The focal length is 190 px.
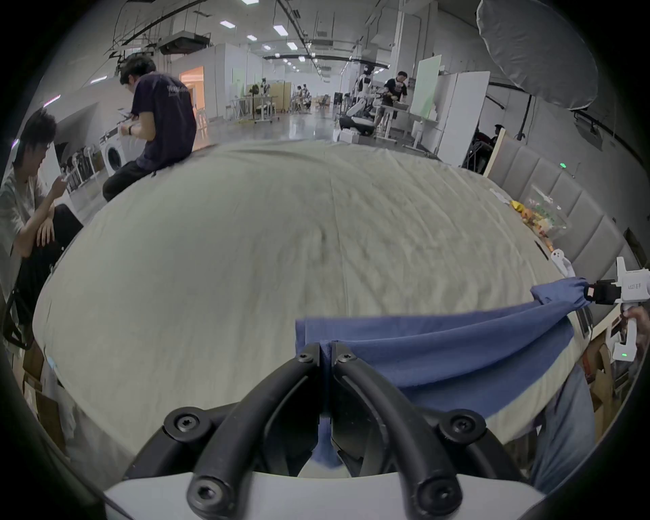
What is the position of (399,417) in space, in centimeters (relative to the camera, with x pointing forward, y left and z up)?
(4.5, -2.4, -5.0)

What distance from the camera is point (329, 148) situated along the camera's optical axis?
0.74m

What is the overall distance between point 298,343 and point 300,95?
706.0cm

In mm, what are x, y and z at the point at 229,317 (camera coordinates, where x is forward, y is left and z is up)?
(212, 119, -70)

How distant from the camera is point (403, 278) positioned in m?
0.28

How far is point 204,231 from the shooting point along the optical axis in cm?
31.8

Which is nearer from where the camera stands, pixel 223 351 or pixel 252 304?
pixel 223 351

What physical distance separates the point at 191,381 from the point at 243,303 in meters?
0.12

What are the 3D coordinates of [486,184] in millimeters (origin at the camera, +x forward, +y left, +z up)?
(789, -916, 433)

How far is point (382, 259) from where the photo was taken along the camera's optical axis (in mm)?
302

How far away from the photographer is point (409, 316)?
22.9 cm

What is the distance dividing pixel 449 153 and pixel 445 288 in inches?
131.46

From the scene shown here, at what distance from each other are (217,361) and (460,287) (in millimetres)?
373

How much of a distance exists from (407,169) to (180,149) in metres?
1.04

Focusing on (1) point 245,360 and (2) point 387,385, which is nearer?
(2) point 387,385

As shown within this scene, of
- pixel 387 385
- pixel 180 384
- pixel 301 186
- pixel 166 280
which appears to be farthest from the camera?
pixel 301 186

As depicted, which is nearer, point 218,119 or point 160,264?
point 160,264

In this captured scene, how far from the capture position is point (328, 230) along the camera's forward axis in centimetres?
34.1

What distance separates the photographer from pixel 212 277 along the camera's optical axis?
0.25 metres

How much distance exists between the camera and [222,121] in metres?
4.43

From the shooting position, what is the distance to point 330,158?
24.81 inches

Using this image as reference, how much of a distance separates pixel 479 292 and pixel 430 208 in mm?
268

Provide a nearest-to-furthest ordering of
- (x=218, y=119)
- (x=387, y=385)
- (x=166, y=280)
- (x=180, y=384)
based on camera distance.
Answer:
1. (x=387, y=385)
2. (x=180, y=384)
3. (x=166, y=280)
4. (x=218, y=119)
